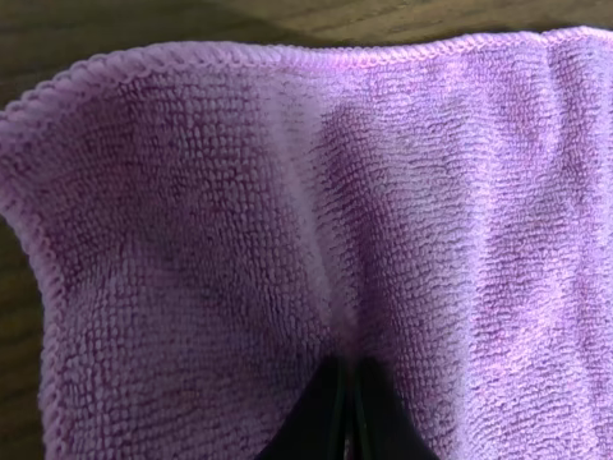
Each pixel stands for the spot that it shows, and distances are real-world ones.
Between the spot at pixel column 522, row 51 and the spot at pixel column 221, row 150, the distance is 9.4 cm.
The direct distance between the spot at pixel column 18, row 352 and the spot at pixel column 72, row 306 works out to 1.4 cm.
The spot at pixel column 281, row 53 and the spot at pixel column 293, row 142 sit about 2.1 cm from each other.
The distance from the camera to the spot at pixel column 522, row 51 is 11.7 cm.
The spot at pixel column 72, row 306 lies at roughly 8.5 cm from the camera.
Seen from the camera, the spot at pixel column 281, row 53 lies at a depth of 9.8 cm.
